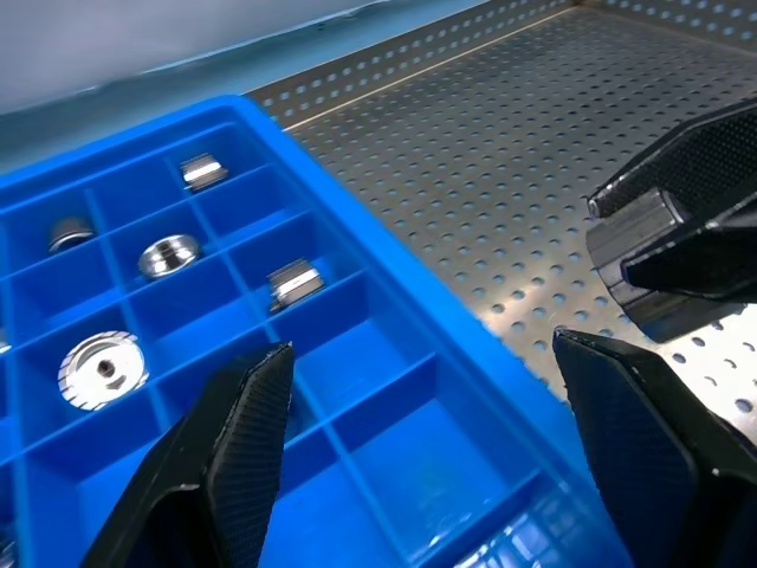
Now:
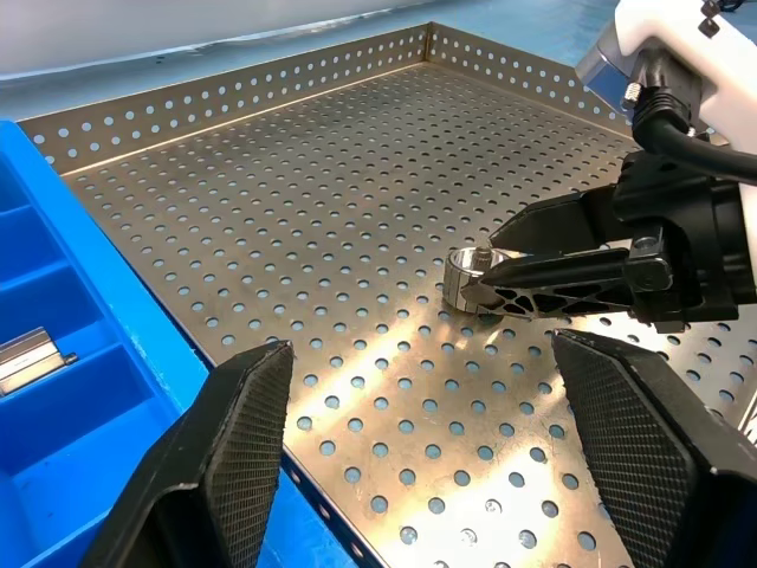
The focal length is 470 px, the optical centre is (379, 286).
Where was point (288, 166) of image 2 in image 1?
[453, 123]
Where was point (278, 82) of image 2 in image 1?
[437, 41]
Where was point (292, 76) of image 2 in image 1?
[450, 34]
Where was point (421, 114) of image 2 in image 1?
[578, 64]
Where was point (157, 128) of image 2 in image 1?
[337, 93]
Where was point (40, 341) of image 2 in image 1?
[306, 267]
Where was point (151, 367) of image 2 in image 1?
[404, 285]
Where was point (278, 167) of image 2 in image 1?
[444, 124]
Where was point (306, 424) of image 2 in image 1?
hidden
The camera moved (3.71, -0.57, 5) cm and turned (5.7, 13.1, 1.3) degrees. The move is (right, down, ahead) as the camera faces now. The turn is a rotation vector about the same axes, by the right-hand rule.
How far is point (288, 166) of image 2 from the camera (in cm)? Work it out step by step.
Match in image 1: (453, 123)
Lens distortion: small
With the camera's turn undone = (453, 123) rotated by (-5.7, -13.1, -1.3) degrees = (341, 175)
Parallax in x = 341 − 288 = 53 px
Pixels from centre = 341 − 379 = -38 px
Depth = (focal length × move right − pixels from centre × move ahead) / parallax = (470 × 3.71 − (-38) × 5) / 53 = (1743.7 − (-190)) / 53 = 1933.7 / 53 = 36.5 cm
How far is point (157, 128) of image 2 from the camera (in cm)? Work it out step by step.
Match in image 1: (337, 93)
Lens distortion: small
With the camera's turn undone = (337, 93) rotated by (-5.7, -13.1, -1.3) degrees = (224, 140)
Parallax in x = 224 − 157 = 67 px
Pixels from centre = 224 − 379 = -155 px
Depth = (focal length × move right − pixels from centre × move ahead) / parallax = (470 × 3.71 − (-155) × 5) / 67 = (1743.7 − (-775)) / 67 = 2518.7 / 67 = 37.6 cm
